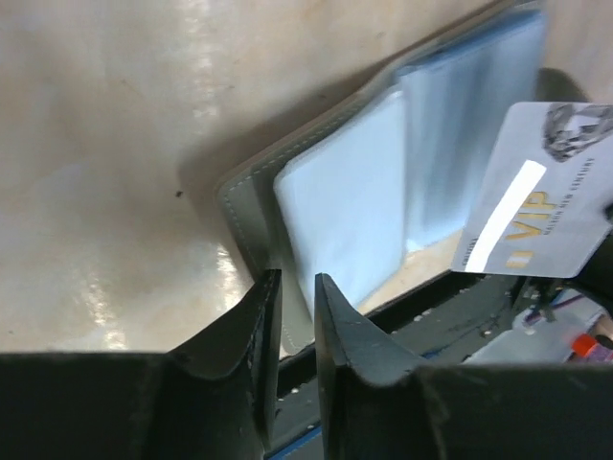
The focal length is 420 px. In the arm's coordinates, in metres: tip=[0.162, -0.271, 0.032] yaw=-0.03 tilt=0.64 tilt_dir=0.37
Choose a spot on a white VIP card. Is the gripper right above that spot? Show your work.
White VIP card: pixel (579, 152)
Where the gripper would land: (276, 264)
Gap right in the picture ≈ 0.090 m
Gap up in the picture ≈ 0.043 m
Picture right, in the arm's axes = (cos(yaw), sin(yaw)) = (cos(-0.03), sin(-0.03)) = (1.000, -0.030)
Picture up, in the arm's axes = (-sin(yaw), cos(yaw)) = (0.030, 1.000)
Move = gap right × picture right + gap up × picture up = 0.090 × (1.000, -0.030) + 0.043 × (0.030, 1.000) = (0.091, 0.040) m
Target = tip + move = (0.162, -0.271) + (0.091, 0.040) = (0.253, -0.231) m
Length of the move = √(0.091² + 0.040²) = 0.099 m
Lined up (within 0.02 m)? 0.099 ≥ 0.02, so no
